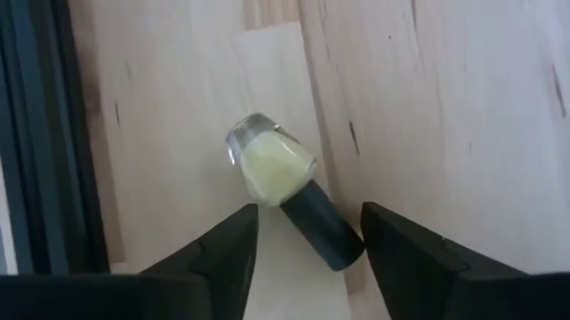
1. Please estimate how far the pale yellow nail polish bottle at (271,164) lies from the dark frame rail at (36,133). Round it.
9 cm
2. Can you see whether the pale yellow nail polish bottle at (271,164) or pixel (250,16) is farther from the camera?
Pixel (250,16)
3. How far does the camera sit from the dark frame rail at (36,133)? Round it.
11 cm
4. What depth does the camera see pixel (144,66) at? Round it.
12 cm
